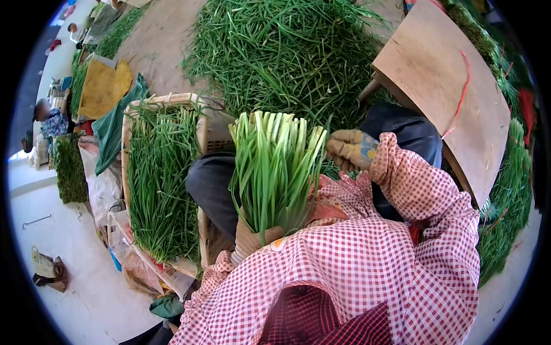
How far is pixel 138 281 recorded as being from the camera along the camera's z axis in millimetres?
618

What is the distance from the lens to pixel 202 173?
1.190 feet

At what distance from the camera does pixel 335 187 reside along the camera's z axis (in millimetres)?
444

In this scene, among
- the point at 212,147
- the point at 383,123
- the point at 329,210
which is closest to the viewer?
the point at 329,210

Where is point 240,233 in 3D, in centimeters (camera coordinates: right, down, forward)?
(-7.3, 12.6, 32.2)

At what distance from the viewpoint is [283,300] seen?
0.152 metres

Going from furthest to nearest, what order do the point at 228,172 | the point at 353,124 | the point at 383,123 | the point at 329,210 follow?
1. the point at 353,124
2. the point at 383,123
3. the point at 228,172
4. the point at 329,210

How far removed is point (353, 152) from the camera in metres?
0.276

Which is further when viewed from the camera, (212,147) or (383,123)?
(212,147)

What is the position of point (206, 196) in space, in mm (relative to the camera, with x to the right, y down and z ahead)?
(-157, 61, 367)

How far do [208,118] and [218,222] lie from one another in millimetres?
283

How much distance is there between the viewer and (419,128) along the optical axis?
0.906 feet

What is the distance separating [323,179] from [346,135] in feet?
1.000

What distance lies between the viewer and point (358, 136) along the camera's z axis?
11.08 inches

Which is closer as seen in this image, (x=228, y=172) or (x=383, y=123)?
(x=228, y=172)

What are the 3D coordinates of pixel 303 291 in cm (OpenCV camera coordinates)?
(3.0, 14.1, 16.6)

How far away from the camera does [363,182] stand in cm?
38.3

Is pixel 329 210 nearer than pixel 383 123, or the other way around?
pixel 329 210

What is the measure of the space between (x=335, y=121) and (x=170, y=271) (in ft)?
3.548

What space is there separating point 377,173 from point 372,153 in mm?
34

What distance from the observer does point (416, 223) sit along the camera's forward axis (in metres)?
0.259

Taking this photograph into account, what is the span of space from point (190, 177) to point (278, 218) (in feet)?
0.715

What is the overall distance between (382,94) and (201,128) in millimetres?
739
